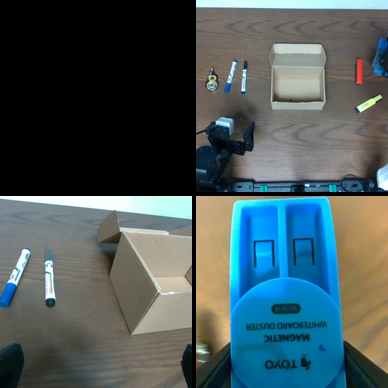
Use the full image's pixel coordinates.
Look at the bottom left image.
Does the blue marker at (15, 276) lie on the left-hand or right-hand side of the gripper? left
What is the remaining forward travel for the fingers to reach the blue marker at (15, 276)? 193 mm
